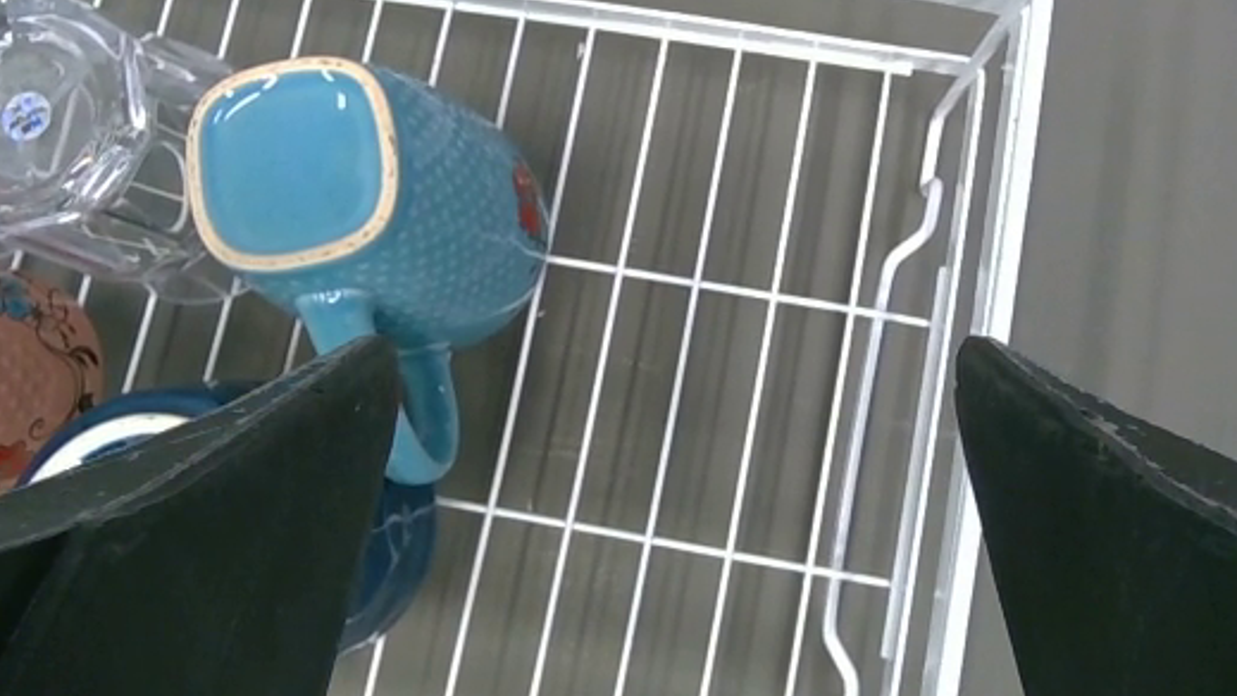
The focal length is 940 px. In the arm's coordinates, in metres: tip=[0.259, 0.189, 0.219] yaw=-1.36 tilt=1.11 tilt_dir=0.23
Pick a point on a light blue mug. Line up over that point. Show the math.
Light blue mug: pixel (361, 199)
Spot straight below the gripper: (709, 414)
Gap right in the picture ≈ -0.076 m
Gap up in the picture ≈ 0.042 m
Picture right, in the arm's axes = (cos(yaw), sin(yaw)) = (cos(-1.36), sin(-1.36)) = (0.209, -0.978)
Picture up, in the arm's axes = (-sin(yaw), cos(yaw)) = (0.978, 0.209)
Move = gap right × picture right + gap up × picture up = -0.076 × (0.209, -0.978) + 0.042 × (0.978, 0.209) = (0.025, 0.083) m
Goal = tip + move = (0.259, 0.189) + (0.025, 0.083) = (0.284, 0.272) m
Distance to move = √(0.025² + 0.083²) = 0.087 m
Lined up before the move (within 0.02 m)? 0.087 ≥ 0.02, so no
